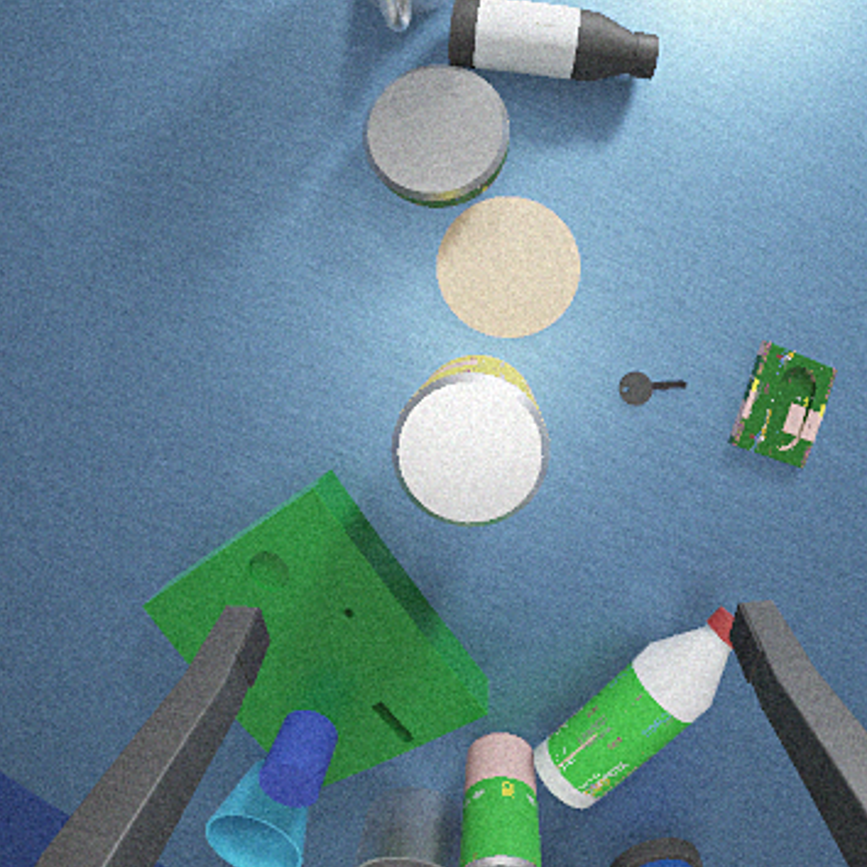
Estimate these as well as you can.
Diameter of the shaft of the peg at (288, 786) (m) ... 0.041 meters
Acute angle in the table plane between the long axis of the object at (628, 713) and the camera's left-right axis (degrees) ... 51 deg
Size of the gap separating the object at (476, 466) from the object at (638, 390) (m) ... 0.054 meters
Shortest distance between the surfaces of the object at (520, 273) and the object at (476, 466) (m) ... 0.013 meters
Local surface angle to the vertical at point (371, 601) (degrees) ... 90 deg
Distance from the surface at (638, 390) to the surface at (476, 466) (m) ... 0.147 meters
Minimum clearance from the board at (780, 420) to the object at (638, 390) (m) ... 0.041 meters
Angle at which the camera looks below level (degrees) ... 77 deg
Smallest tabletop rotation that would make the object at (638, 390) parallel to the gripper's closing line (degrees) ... 4 deg
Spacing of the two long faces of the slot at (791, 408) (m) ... 0.030 meters
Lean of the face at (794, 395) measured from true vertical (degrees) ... 89 deg
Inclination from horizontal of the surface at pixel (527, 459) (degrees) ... 2 deg
